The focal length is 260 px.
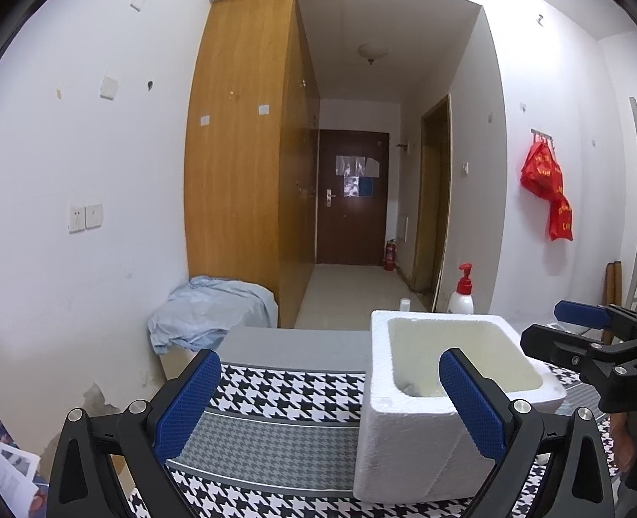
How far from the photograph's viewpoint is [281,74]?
47.59 inches

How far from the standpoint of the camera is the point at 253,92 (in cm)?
124.3

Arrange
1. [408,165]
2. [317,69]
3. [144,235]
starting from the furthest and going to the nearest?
[408,165], [317,69], [144,235]

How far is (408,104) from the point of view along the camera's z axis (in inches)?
119.47

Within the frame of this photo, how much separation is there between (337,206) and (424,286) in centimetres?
176.3

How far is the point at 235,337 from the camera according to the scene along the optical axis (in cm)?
54.3

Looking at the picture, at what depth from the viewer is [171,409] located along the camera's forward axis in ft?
0.213

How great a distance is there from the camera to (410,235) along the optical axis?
10.265ft

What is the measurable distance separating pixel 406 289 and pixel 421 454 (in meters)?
3.011

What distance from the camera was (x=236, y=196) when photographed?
1.391m

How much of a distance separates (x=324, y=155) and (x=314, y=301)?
2.234m

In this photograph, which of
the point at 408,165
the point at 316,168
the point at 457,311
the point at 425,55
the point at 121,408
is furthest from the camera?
the point at 316,168

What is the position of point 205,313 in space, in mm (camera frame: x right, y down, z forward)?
(-543, 252, 1159)

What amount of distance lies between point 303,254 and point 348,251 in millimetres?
1478

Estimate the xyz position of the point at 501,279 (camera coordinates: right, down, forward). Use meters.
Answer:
(1.071, 0.106, 1.277)

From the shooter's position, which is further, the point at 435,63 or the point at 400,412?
the point at 435,63

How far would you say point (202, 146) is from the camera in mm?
1331

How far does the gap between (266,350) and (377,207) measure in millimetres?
3601

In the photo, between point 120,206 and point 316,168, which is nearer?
point 120,206

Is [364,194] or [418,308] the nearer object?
[418,308]

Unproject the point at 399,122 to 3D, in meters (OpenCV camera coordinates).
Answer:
(1.209, -2.099, 3.496)

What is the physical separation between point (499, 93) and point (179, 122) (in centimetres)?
188.2

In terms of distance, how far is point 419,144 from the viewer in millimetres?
2699
